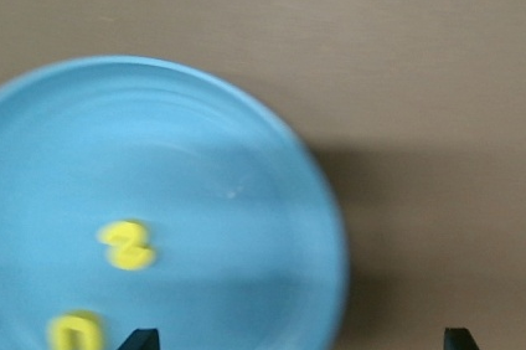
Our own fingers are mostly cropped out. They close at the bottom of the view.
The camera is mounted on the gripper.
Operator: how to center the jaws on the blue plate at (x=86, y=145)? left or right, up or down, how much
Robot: Left: 110 mm, then up: 61 mm
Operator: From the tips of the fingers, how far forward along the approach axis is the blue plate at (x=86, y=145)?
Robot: 74 mm
